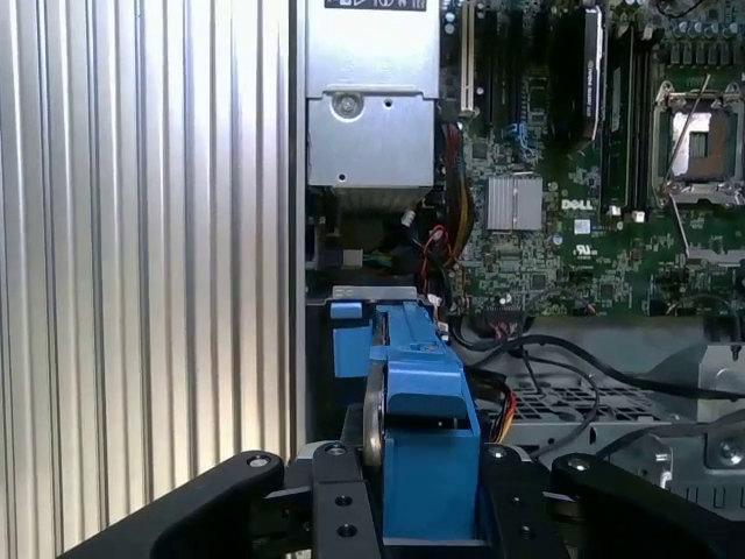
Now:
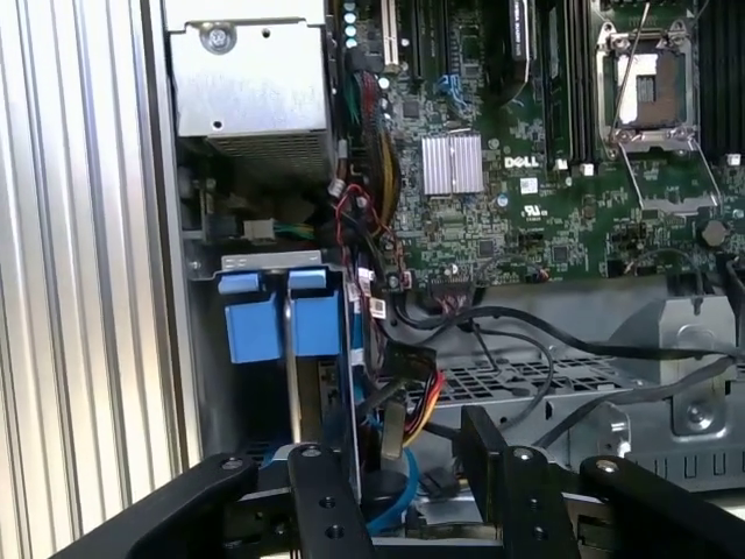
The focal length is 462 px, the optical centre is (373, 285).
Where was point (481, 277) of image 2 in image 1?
[532, 307]
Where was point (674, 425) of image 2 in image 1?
[706, 459]
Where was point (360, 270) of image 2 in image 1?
[429, 297]
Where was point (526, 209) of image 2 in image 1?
[578, 247]
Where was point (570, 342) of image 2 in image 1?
[610, 373]
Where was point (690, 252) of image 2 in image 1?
[729, 298]
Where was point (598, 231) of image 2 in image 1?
[643, 272]
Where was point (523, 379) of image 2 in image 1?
[567, 404]
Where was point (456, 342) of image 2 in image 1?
[503, 364]
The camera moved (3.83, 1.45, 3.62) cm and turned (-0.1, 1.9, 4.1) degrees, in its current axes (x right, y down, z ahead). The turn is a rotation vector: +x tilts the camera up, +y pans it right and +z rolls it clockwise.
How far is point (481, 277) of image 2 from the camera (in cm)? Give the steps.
Match in image 1: (532, 307)
Lens distortion: small
With the camera's turn undone = (532, 307) rotated by (0.1, -1.9, -4.1) degrees = (516, 295)
Shift in x = 516 - 481 = 35 px
Pixels from centre = 516 - 373 = 143 px
Depth = (focal length × move right - pixels from centre × move ahead) / shift = (462 × 3.83 - 143 × 3.62) / 35 = (1769.46 - 517.66) / 35 = 1251.8 / 35 = 35.8 cm
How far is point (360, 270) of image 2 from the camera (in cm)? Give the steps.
Match in image 1: (429, 297)
Lens distortion: small
With the camera's turn undone = (429, 297) rotated by (0.1, -1.9, -4.1) degrees = (414, 293)
Shift in x = 414 - 360 = 54 px
Pixels from centre = 414 - 373 = 41 px
Depth = (focal length × move right - pixels from centre × move ahead) / shift = (462 × 3.83 - 41 × 3.62) / 54 = (1769.46 - 148.42) / 54 = 1621.04 / 54 = 30.0 cm
